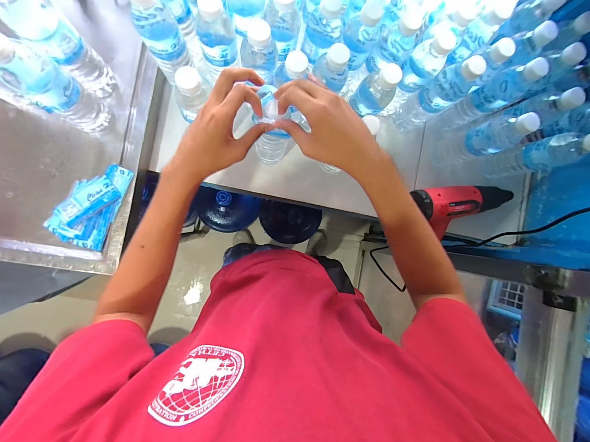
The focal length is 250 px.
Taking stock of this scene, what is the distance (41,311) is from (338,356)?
171.9cm

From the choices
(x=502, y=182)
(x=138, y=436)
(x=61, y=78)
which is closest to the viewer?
(x=138, y=436)

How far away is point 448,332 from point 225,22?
0.516 m

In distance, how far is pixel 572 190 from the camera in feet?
1.787

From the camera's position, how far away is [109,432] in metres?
0.178

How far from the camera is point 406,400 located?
226 mm

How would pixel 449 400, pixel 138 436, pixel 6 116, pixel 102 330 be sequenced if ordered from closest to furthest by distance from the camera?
pixel 138 436 < pixel 449 400 < pixel 102 330 < pixel 6 116

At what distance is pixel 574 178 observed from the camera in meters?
0.545

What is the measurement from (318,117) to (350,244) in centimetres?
120.3

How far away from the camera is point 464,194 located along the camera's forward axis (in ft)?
1.762

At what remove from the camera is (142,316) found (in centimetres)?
34.6

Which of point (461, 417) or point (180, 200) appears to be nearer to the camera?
point (461, 417)

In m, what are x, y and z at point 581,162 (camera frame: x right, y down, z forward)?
(0.611, -0.125, 0.539)

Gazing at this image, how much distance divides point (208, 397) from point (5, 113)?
0.601m

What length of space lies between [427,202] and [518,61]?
0.286m

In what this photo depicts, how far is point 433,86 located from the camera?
457mm

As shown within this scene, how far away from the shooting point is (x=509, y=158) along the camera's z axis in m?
0.551

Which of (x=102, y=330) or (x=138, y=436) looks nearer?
(x=138, y=436)

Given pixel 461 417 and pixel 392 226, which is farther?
pixel 392 226

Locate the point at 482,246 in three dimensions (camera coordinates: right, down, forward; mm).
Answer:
(502, 68, 676)

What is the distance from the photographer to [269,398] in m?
0.206

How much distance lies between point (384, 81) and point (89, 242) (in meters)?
0.572

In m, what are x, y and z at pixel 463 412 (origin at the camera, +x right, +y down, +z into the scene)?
(0.130, 0.148, 0.195)
